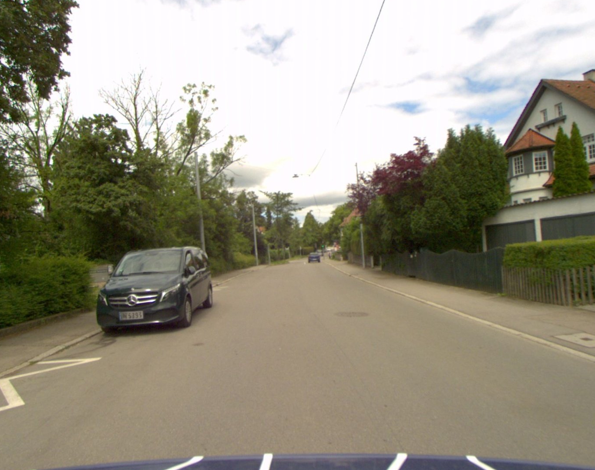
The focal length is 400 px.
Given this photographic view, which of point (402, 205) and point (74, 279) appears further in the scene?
point (402, 205)

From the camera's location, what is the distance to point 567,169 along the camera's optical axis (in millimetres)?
20084

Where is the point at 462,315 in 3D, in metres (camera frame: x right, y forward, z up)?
(3.76, 9.34, -1.87)

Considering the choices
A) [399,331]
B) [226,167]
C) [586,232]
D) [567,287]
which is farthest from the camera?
[226,167]

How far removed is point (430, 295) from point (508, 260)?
2.87m

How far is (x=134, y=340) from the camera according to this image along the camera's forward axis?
313 inches

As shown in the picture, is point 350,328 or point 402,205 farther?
point 402,205

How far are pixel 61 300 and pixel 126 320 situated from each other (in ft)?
14.0

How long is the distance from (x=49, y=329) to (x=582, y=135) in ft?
77.6

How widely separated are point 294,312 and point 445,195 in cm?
864

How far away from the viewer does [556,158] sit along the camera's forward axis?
2036cm

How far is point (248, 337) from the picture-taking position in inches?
306

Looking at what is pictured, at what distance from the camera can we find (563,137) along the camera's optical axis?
2029 centimetres

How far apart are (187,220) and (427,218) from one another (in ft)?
54.0

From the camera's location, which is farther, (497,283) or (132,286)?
(497,283)

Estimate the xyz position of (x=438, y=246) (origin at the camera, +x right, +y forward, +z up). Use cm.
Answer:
(602, 1770, -54)

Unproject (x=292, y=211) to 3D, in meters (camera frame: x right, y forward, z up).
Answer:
(-1.09, 64.30, 3.72)

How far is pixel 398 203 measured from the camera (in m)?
17.9

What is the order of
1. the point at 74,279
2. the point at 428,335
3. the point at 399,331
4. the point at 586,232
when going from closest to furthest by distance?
the point at 428,335
the point at 399,331
the point at 74,279
the point at 586,232

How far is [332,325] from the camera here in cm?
864

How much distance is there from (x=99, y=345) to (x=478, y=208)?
566 inches

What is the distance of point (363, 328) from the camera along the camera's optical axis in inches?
326

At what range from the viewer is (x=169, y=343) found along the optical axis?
754 centimetres
